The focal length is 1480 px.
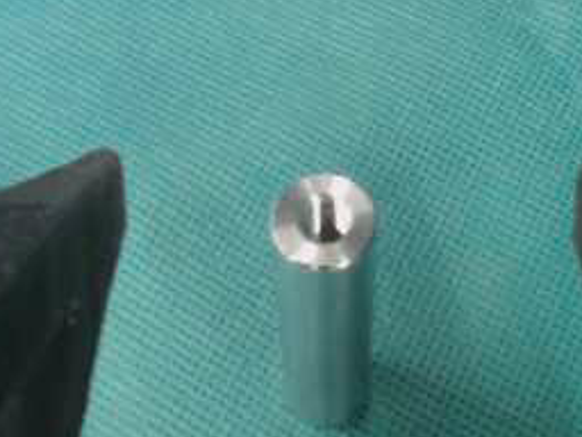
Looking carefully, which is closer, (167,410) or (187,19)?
(167,410)

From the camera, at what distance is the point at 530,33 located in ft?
0.749

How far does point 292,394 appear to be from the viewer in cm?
19.3

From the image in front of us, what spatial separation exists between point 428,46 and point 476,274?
40 mm

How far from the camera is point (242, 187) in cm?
21.7

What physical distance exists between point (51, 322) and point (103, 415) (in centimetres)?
7.0

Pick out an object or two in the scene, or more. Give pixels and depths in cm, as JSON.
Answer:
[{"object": "upright pin", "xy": [321, 299], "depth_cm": 16.3}]

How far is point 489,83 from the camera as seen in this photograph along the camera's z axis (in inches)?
8.82

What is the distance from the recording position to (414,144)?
0.219 metres

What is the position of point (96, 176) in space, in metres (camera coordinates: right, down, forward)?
(-0.019, -0.004, 0.146)

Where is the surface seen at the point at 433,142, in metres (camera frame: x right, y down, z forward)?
(0.021, -0.011, 0.219)

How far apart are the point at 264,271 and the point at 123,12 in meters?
0.051

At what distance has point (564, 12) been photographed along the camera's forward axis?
0.230m

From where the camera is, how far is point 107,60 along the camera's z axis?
22.9cm

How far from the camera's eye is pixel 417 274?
0.208 metres

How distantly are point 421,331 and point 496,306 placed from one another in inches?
0.44

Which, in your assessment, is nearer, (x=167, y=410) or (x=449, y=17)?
(x=167, y=410)
